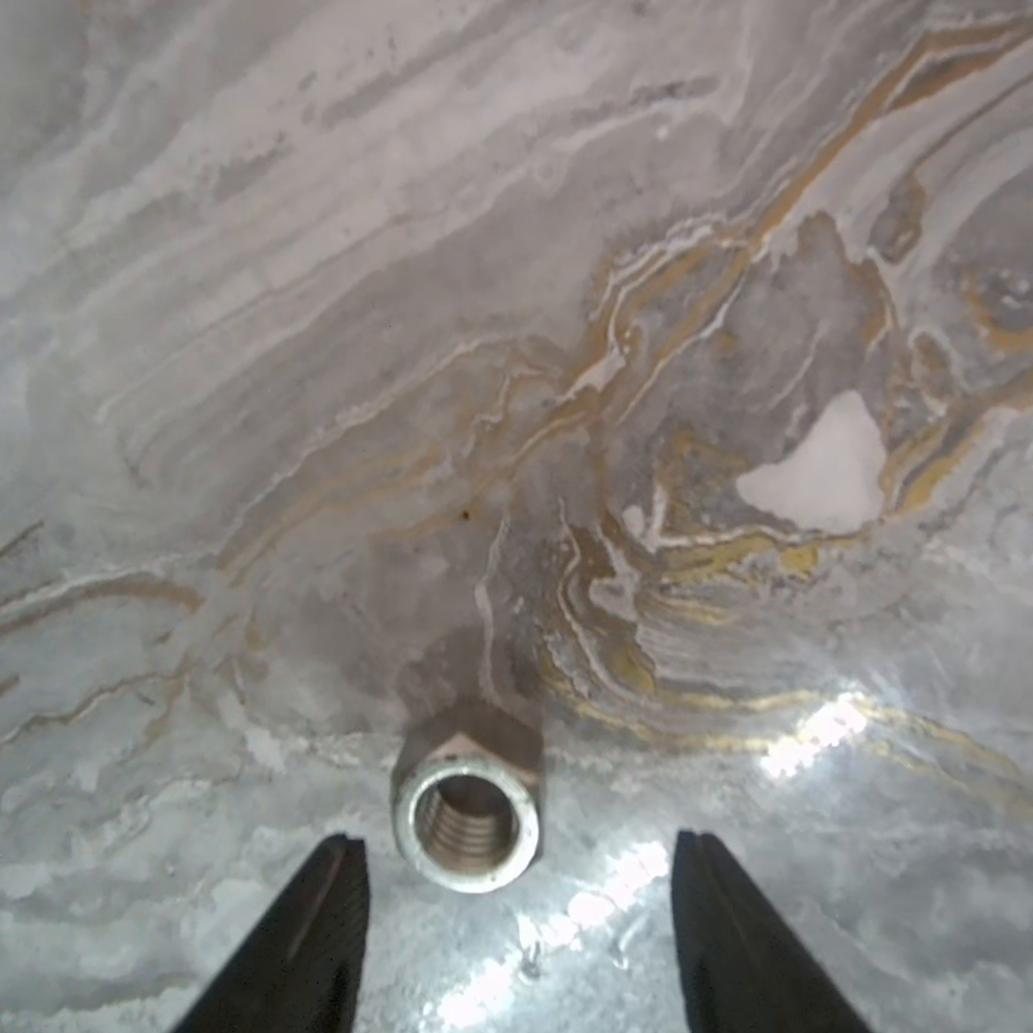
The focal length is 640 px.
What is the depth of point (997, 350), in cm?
9.4
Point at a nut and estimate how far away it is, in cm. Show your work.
Location: (469, 766)
Opposite edges: (393, 797), (539, 797)
Span in pixels = 539 - 393 = 146 px
Real span: about 2.3 cm
Distance from the camera = focal length * real span / span in pixels = 640 * 2.3 / 146 = 10.1 cm
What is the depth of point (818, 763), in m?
0.108
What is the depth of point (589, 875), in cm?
11.6
